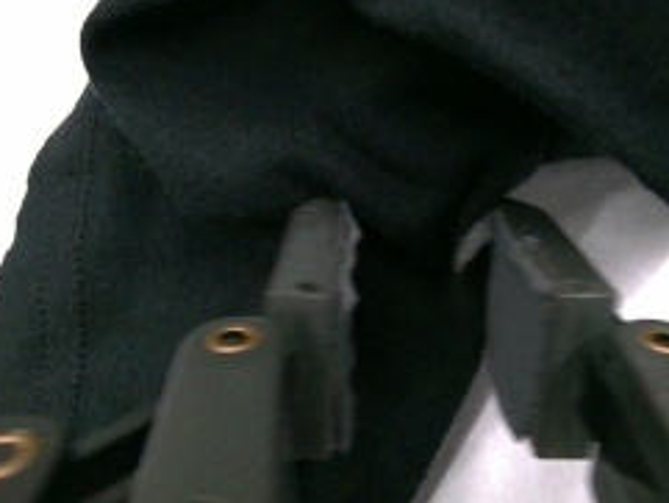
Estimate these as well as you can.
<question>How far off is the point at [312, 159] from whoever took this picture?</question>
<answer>100 mm</answer>
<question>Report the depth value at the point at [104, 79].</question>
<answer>103 mm</answer>
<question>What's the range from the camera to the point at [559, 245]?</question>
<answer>85 mm</answer>
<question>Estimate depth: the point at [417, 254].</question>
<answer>103 mm</answer>
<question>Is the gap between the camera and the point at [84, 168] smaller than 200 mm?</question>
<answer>Yes</answer>
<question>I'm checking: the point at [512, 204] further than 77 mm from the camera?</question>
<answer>Yes</answer>
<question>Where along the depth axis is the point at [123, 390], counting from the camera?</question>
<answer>104 mm</answer>
